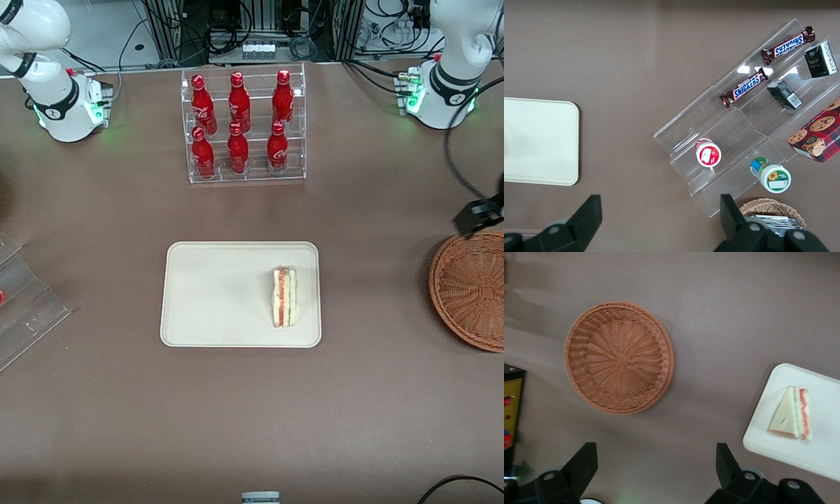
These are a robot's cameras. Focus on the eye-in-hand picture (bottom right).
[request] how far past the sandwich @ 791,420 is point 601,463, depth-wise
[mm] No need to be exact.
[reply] Approximately 85mm.
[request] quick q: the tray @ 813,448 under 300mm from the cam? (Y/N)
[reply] N.
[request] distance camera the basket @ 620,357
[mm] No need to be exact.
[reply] Approximately 566mm.
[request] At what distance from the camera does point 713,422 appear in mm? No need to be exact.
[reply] Approximately 588mm.
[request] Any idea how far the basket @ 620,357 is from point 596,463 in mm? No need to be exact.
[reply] Approximately 444mm.
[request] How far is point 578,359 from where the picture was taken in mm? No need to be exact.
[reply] Approximately 560mm.
